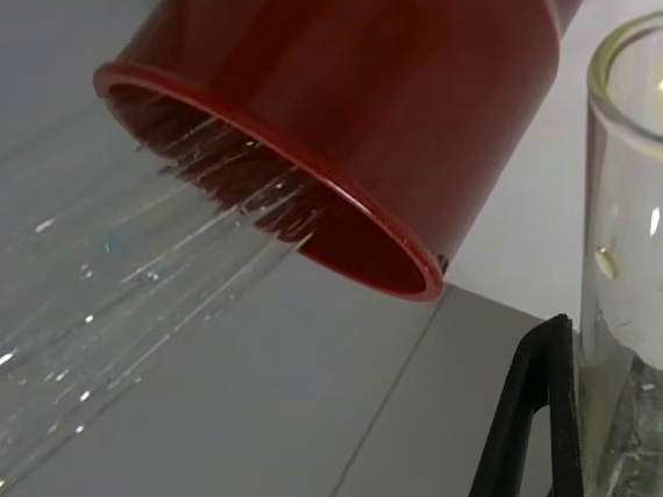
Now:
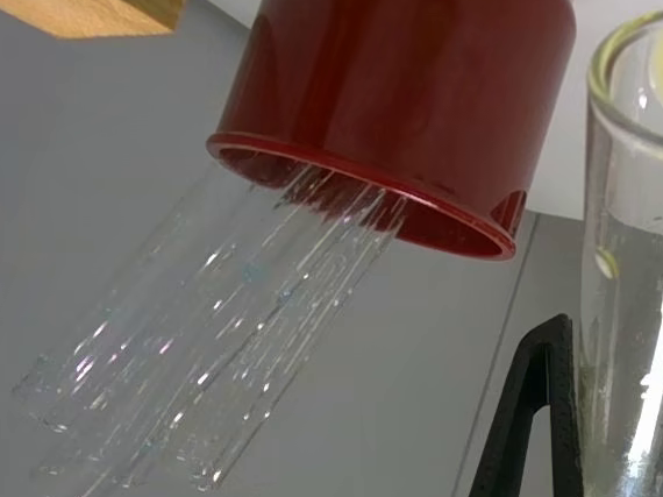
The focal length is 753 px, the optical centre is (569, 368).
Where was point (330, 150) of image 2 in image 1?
[256, 114]
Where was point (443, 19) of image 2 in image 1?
[422, 6]
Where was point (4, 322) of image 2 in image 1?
out of view
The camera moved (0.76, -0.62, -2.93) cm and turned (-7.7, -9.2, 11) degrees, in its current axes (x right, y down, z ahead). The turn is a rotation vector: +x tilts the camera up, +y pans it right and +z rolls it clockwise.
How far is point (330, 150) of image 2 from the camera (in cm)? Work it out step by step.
In image 1: (256, 114)
Lens distortion: small
Corrected for the turn = (256, 114) rotated by (7.7, 9.2, -11) degrees = (327, 68)
Disparity in y = 68 - 150 = -82 px
Pixels from centre = 68 - 368 = -300 px
Depth = (focal length * move down - pixels from centre * move ahead) / disparity = (753 * (-0.62) - (-300) * (-2.93)) / (-82) = (-466.86 - 879) / (-82) = -1345.86 / (-82) = 16.4 cm
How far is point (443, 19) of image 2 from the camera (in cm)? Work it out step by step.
In image 1: (422, 6)
Lens distortion: small
Corrected for the turn = (422, 6) rotated by (7.7, 9.2, -11) degrees = (459, -90)
Disparity in y = -90 - 19 = -109 px
Pixels from centre = -90 - 368 = -458 px
Depth = (focal length * move down - pixels from centre * move ahead) / disparity = (753 * (-0.62) - (-458) * (-2.93)) / (-109) = (-466.86 - 1341.94) / (-109) = -1808.8 / (-109) = 16.6 cm
